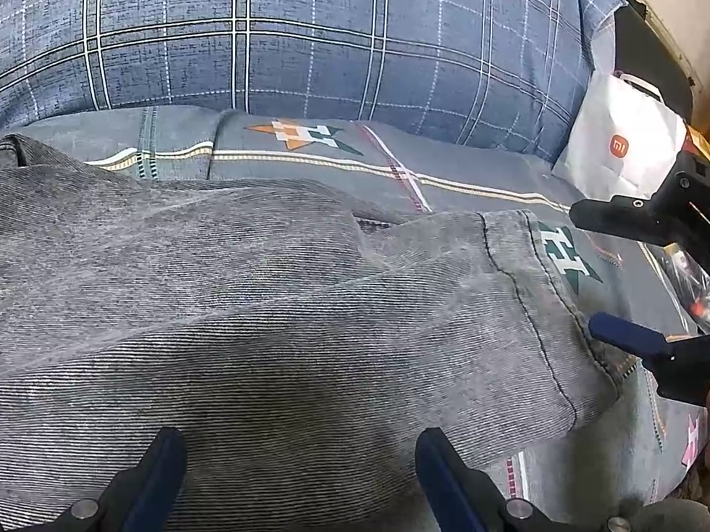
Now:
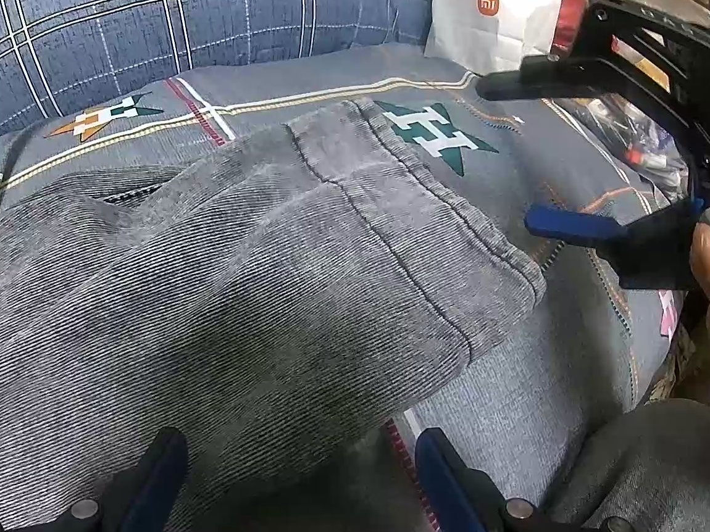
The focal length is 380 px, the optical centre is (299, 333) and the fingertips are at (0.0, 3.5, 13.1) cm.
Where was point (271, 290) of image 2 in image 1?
[466, 338]
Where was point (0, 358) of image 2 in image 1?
[250, 308]
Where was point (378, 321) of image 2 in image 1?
[530, 381]
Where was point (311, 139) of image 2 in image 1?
[494, 233]
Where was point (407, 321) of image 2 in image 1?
[543, 388]
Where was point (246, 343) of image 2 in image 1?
[444, 369]
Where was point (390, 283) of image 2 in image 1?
[536, 359]
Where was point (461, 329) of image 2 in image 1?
[572, 403]
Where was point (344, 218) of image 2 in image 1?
[512, 303]
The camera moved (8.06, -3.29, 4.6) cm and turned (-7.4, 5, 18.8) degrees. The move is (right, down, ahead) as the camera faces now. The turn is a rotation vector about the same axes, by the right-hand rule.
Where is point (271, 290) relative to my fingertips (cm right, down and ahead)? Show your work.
Same point in image 1: (466, 338)
Lens distortion: too large to triangulate
Estimated depth ≈ 15.8 cm
Right of the camera = (x − centre x) × depth ÷ focal length = (271 − 299) × 15.8 ÷ 380 = -1.2 cm
Down from the camera = (y − centre y) × depth ÷ focal length = (290 − 333) × 15.8 ÷ 380 = -1.8 cm
From the fingertips = (right, down, depth) − fingertips = (-1.2, -1.8, 15.8) − (0.0, 3.5, 13.1) = (-1.2, -5.3, 2.7) cm
Between the fingers? no
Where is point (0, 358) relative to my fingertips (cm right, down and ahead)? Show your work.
Same point in image 1: (250, 308)
Lens distortion: too large to triangulate
Estimated depth ≈ 11.4 cm
Right of the camera ≈ -11.7 cm
Down from the camera ≈ 1.0 cm
From the fingertips = (right, down, depth) − fingertips = (-11.7, 1.0, 11.4) − (0.0, 3.5, 13.1) = (-11.7, -2.5, -1.7) cm
Between the fingers? no
